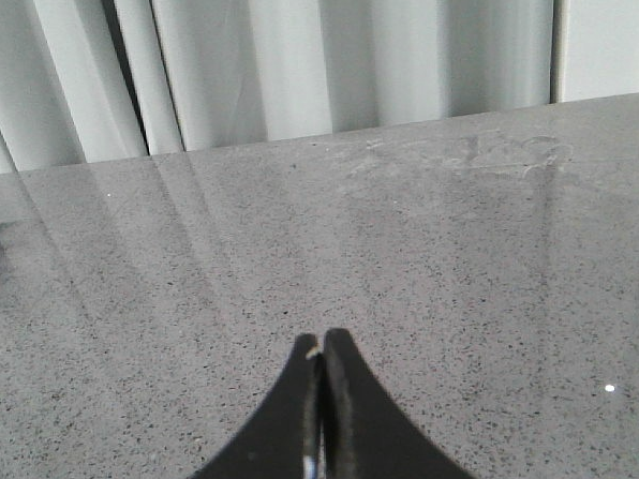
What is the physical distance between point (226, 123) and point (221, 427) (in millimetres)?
542

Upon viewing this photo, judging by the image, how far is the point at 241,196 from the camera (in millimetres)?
617

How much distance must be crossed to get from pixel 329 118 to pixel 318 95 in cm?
3.6

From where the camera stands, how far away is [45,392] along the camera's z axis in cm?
37.6

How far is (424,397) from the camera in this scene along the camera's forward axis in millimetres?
320

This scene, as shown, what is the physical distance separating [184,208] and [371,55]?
1.071ft

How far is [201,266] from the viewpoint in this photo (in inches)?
19.40

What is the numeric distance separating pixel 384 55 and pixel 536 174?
0.914 ft

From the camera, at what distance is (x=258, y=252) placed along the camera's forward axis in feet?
1.632

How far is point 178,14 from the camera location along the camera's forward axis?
2.261 ft

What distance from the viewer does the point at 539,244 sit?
437 mm

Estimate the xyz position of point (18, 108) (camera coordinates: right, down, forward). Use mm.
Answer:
(-448, -195, 790)

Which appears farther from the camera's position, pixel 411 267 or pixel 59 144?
pixel 59 144

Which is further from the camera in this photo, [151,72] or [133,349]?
[151,72]

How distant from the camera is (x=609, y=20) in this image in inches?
25.59

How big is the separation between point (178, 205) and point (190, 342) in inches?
10.35

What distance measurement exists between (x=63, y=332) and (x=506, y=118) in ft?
1.893

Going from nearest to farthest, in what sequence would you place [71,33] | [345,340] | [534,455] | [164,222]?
[345,340], [534,455], [164,222], [71,33]

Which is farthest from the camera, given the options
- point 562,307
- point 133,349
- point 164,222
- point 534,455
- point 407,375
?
point 164,222

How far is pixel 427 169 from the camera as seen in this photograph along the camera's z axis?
0.601m

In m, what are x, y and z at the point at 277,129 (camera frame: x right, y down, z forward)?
(-0.063, -0.163, 0.778)

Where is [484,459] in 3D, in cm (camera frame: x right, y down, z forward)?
(8.5, 11.4, 27.9)
